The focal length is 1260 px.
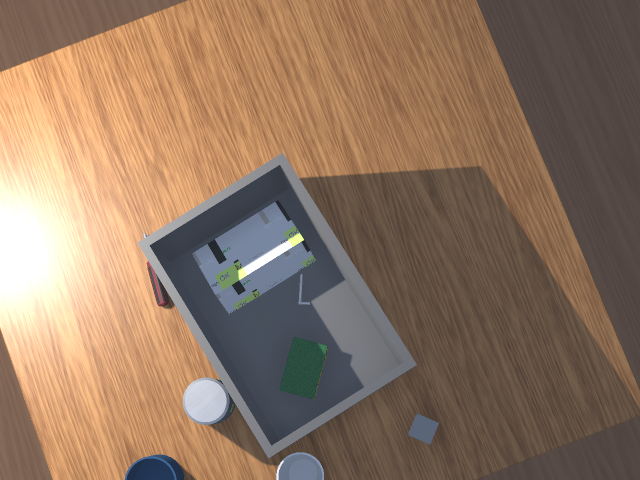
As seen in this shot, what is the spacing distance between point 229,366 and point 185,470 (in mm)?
215

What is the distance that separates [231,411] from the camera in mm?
2063

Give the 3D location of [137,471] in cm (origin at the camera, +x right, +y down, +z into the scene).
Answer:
(-30.1, 38.2, 208.5)

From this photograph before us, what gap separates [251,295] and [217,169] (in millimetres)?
239

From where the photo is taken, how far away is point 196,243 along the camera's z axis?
83.24 inches

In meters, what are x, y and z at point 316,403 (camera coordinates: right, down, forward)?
(-0.006, 0.271, 2.092)

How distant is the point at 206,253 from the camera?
206.5 centimetres

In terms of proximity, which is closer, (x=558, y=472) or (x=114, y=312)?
(x=114, y=312)

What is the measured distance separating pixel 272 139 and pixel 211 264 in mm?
254

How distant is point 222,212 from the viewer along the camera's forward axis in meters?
2.005

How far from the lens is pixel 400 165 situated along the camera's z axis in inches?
84.34

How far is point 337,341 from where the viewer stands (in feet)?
6.902

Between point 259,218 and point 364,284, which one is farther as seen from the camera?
point 259,218

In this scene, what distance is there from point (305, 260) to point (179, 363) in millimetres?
277

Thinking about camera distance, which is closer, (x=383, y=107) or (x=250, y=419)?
(x=250, y=419)

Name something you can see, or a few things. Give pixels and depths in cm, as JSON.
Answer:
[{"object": "cube", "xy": [423, 428], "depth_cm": 204.6}, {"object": "box", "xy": [253, 257], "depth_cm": 203.3}]

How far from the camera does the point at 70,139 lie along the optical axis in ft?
7.108

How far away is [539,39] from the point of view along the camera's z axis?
2995 mm
